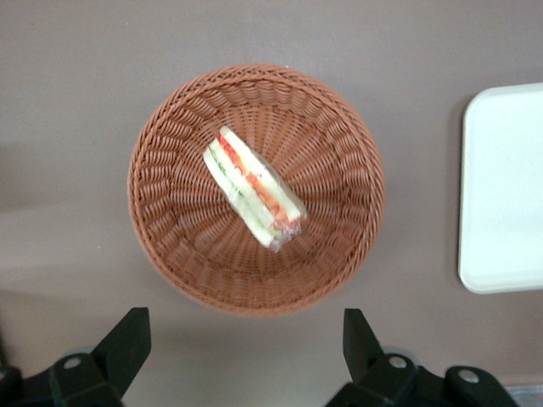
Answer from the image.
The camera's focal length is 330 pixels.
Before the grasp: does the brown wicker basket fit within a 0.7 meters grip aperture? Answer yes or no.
Yes.
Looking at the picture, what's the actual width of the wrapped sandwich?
~0.056 meters.
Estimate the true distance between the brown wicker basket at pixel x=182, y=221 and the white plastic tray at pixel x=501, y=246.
~0.427 meters.
